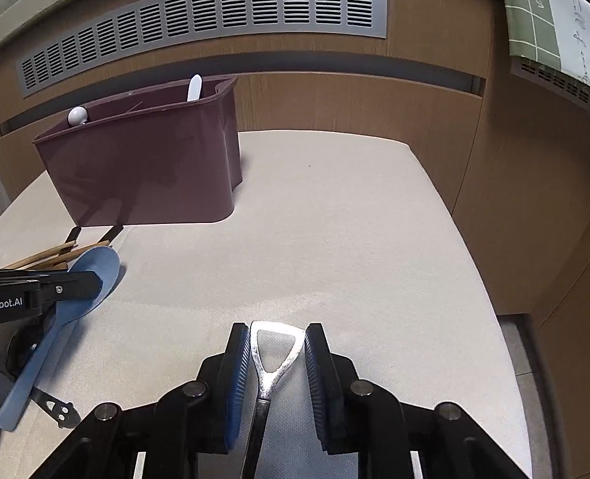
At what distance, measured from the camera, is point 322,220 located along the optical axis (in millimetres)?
237

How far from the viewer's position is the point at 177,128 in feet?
0.589

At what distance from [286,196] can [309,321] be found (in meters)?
0.130

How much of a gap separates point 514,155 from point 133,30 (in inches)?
22.84

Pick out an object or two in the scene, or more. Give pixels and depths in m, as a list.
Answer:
- grey vent (202,23): 0.280 m
- table (351,229): 0.229 m
- metal utensil (274,354): 0.139 m

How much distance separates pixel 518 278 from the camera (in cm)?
52.9

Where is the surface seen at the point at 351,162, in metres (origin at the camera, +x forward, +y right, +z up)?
(0.315, 0.062, 0.085)

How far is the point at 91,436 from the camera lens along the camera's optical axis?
0.152ft

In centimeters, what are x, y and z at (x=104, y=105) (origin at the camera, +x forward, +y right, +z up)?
(22.8, -18.6, 13.8)

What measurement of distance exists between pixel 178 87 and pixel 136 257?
0.503 feet

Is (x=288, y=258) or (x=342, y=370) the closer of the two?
(x=342, y=370)

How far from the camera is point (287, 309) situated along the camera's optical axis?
0.172 metres

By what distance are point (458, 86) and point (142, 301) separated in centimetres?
43.6

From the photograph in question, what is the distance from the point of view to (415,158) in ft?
1.088

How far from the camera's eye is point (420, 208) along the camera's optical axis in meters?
0.251

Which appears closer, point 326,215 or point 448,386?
point 448,386

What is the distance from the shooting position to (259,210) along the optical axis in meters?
0.247

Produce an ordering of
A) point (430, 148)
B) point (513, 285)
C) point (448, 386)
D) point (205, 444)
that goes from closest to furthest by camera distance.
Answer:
point (205, 444)
point (448, 386)
point (430, 148)
point (513, 285)
